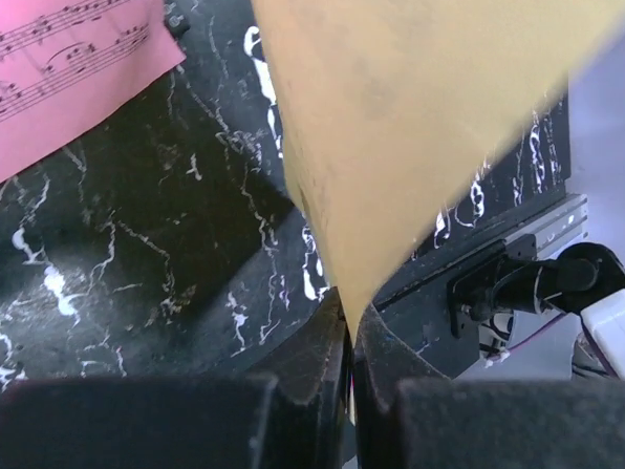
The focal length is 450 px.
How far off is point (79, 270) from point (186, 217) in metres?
0.07

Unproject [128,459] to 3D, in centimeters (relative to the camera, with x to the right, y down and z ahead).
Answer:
(-1.2, 1.5, 3.1)

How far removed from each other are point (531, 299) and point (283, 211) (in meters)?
0.31

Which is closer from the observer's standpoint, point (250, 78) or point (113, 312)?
point (113, 312)

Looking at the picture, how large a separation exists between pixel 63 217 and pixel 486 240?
0.44 metres

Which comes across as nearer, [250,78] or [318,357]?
[318,357]

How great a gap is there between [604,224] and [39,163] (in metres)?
0.76

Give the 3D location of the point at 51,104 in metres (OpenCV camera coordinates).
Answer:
(-0.122, -0.061, 0.226)

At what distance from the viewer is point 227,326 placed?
0.32 meters

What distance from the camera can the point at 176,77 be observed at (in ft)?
0.94

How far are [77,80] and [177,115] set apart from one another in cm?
6.4

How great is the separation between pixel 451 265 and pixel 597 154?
0.37 meters

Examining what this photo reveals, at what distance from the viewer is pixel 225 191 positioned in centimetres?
31.2

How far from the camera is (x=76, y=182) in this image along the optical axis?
25.7 cm

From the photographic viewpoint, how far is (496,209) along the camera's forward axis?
1.762 ft

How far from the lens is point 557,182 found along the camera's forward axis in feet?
2.12

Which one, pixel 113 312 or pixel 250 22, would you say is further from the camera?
pixel 250 22

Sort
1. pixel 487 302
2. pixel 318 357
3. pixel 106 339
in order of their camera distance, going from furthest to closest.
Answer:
pixel 487 302
pixel 106 339
pixel 318 357

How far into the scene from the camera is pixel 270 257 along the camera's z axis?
33.8 centimetres

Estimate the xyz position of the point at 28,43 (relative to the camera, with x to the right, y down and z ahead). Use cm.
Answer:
(-12.7, -8.6, 21.8)

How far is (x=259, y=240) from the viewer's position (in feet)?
1.08

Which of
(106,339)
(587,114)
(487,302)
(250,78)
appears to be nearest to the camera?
(106,339)

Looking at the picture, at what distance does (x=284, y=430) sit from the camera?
0.04 metres
